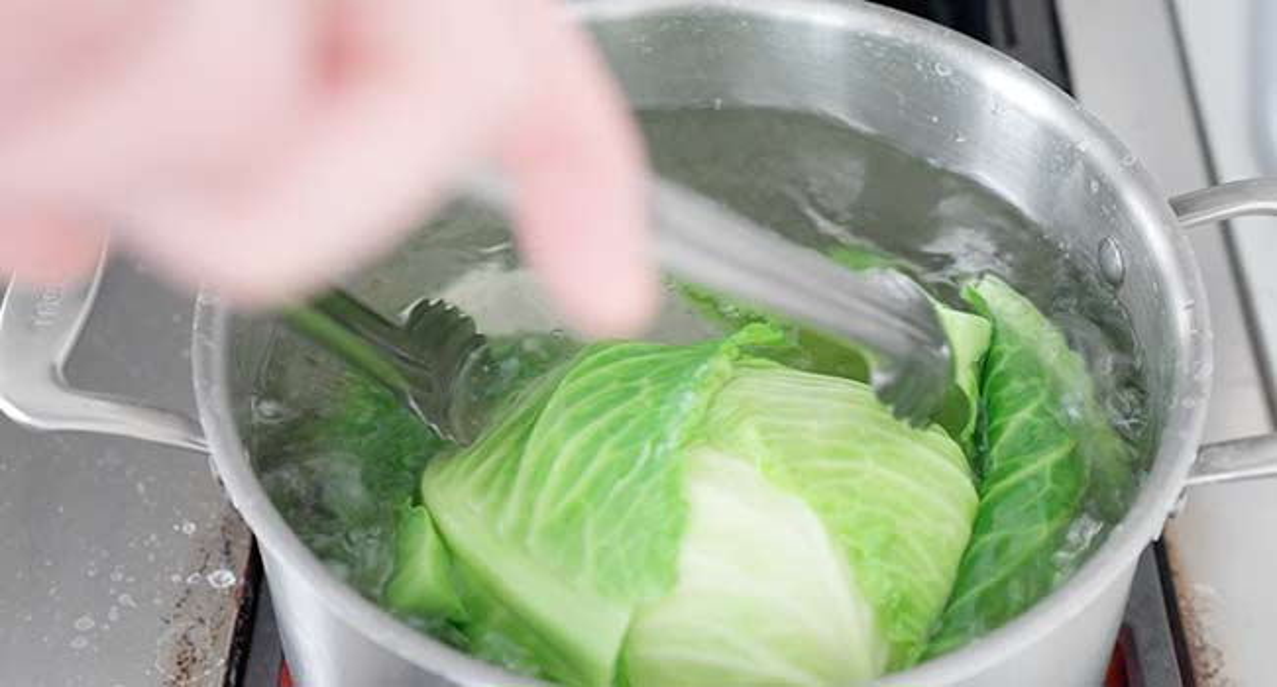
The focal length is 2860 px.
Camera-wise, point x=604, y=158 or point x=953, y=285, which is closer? point x=604, y=158
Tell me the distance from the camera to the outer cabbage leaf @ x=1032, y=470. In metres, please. 0.75 m
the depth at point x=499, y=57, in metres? 0.48 m
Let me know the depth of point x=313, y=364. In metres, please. 0.79 m
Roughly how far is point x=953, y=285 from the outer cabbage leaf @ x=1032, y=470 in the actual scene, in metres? 0.09 m
